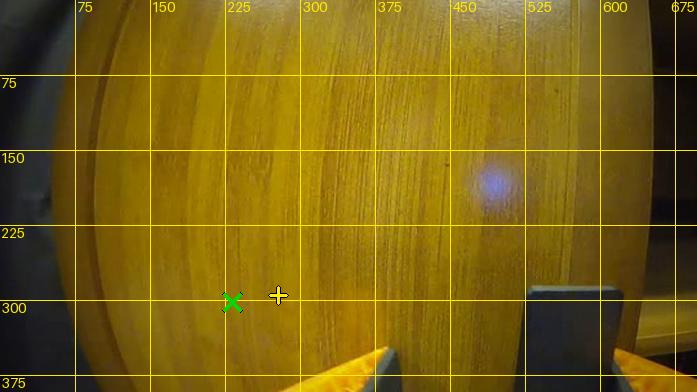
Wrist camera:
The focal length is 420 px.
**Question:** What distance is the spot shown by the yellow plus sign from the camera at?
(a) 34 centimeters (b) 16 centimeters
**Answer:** (b) 16 centimeters

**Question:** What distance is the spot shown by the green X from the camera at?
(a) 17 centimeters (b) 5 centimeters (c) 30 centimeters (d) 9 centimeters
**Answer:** (a) 17 centimeters

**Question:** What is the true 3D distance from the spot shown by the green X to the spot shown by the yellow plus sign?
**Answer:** 2 centimeters.

